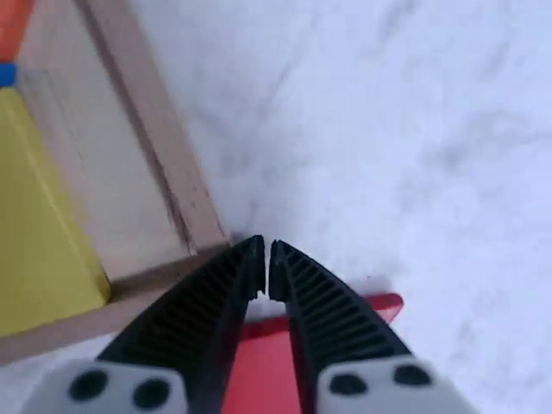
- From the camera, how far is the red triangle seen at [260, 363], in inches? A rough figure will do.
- 6 in
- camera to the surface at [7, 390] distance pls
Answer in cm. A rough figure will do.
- 15 cm
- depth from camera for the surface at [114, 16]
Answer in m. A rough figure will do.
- 0.12 m
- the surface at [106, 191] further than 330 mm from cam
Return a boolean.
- False
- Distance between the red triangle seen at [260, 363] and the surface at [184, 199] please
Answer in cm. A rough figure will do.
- 7 cm
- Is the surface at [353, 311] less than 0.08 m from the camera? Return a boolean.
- False
